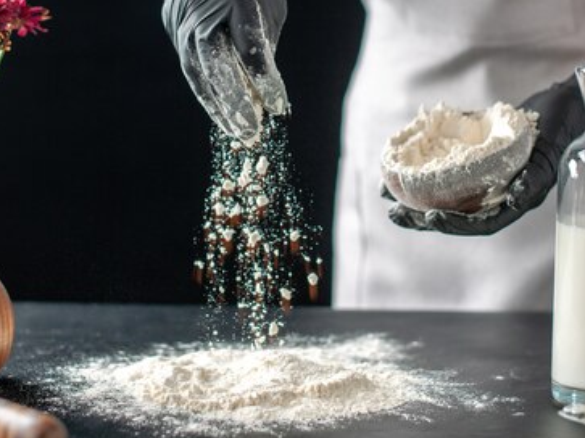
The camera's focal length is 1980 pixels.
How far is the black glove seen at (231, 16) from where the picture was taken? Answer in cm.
About 147.4 centimeters
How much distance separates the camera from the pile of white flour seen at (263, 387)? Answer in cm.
About 139.9 centimeters
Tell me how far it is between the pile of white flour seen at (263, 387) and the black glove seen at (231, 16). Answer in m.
About 0.276 meters
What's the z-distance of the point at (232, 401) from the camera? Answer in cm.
About 137.2 centimeters
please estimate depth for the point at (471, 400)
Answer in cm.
About 140.2 centimeters
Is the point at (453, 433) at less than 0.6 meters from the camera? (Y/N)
N
